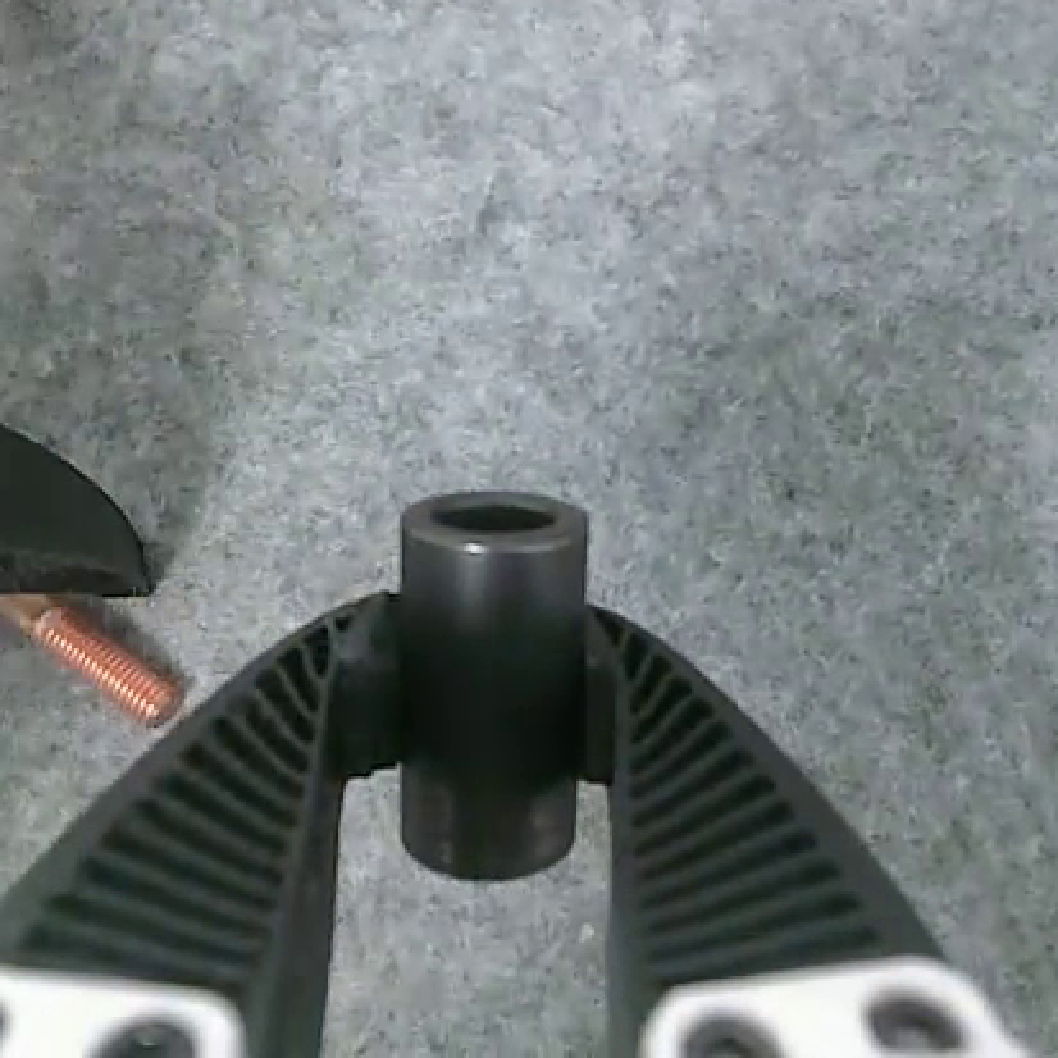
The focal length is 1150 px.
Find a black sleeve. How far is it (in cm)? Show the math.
Position in the image: (495, 687)
Edges: (489, 878), (497, 493)
Apparent size = sqrt((497 - 489)**2 + (878 - 493)**2) = 385 px
Real size ~ 4.1 cm
Distance = focal length * real size / apparent size = 1150 * 4.1 / 385 = 12.2 cm
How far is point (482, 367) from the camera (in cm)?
23.3
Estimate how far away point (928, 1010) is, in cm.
7.5
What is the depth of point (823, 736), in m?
0.21
